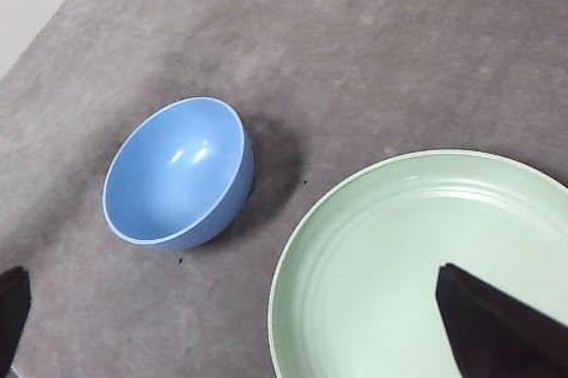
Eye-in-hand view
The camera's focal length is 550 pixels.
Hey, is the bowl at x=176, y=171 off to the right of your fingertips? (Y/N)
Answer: N
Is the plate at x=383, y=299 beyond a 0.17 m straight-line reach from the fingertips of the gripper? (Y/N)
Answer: Y
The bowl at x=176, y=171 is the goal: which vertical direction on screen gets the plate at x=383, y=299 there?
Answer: up
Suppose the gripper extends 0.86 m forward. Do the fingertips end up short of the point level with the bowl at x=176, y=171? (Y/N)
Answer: N
